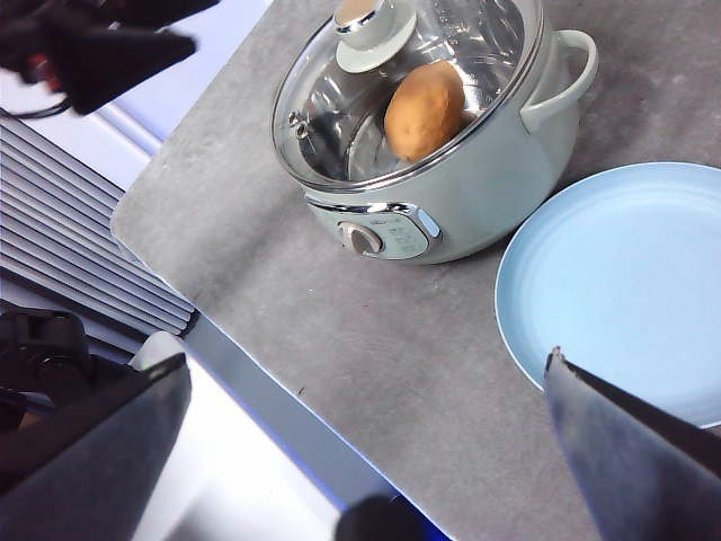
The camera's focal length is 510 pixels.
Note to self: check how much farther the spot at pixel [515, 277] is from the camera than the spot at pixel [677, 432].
31.7 cm
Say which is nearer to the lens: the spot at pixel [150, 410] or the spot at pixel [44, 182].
the spot at pixel [150, 410]
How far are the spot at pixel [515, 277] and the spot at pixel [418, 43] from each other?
24.3 cm
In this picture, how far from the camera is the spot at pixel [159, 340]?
61.8 cm
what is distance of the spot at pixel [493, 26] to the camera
43.4 cm
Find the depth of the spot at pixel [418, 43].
48.2 cm
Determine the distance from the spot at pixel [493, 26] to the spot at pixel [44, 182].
130.7 cm
